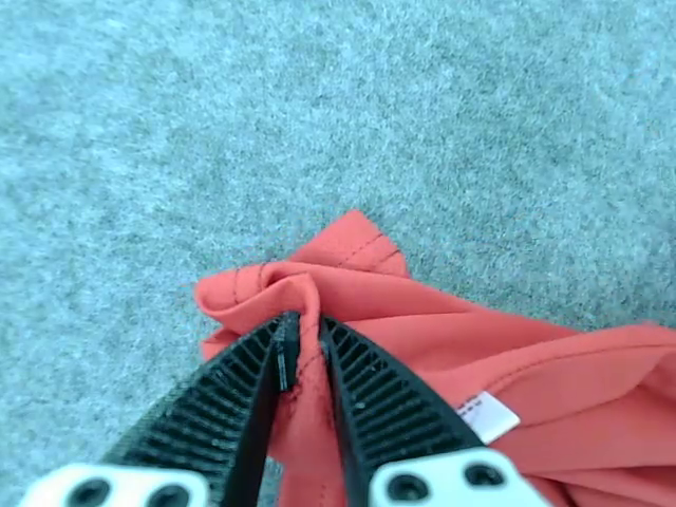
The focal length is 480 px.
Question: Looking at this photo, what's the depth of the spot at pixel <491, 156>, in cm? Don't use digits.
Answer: sixteen centimetres

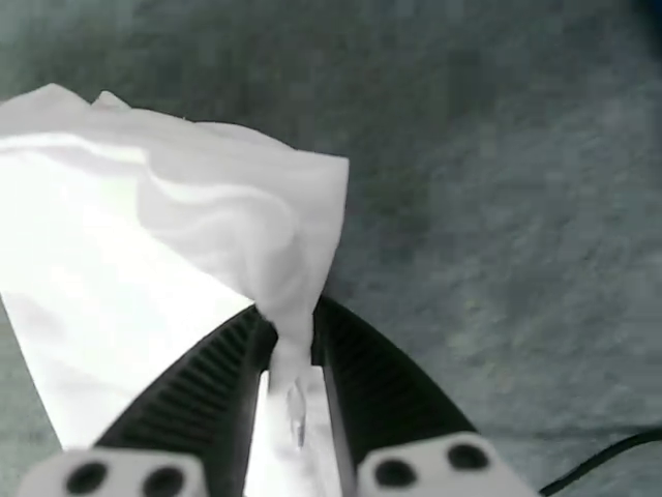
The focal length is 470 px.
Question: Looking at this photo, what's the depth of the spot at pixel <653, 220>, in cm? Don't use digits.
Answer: sixteen centimetres

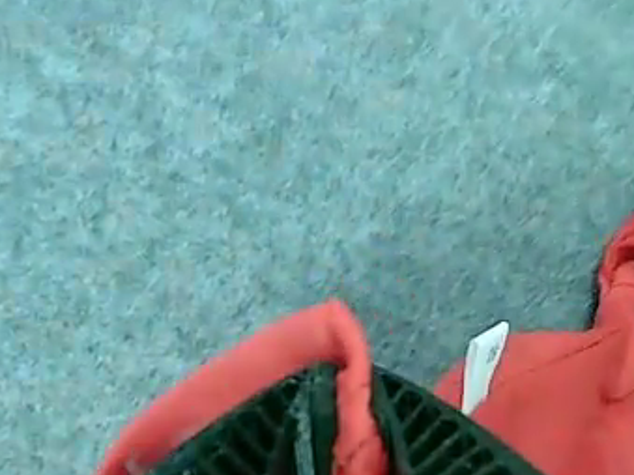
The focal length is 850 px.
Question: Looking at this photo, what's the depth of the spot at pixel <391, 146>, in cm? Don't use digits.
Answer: twenty-four centimetres

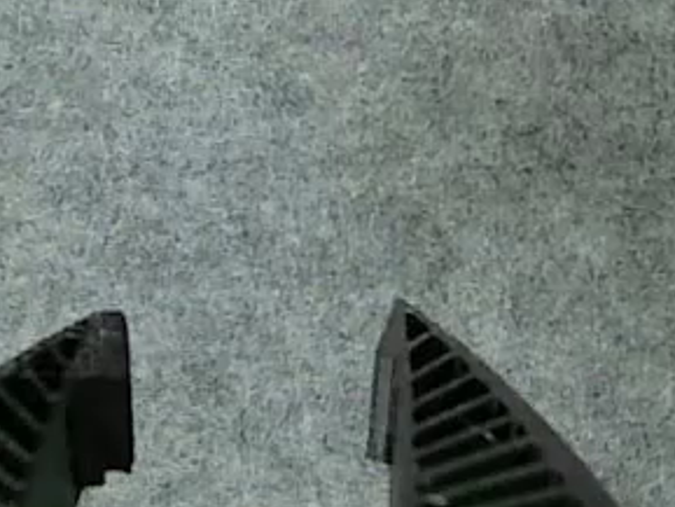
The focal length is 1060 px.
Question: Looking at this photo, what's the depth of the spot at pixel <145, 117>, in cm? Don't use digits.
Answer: twenty-four centimetres

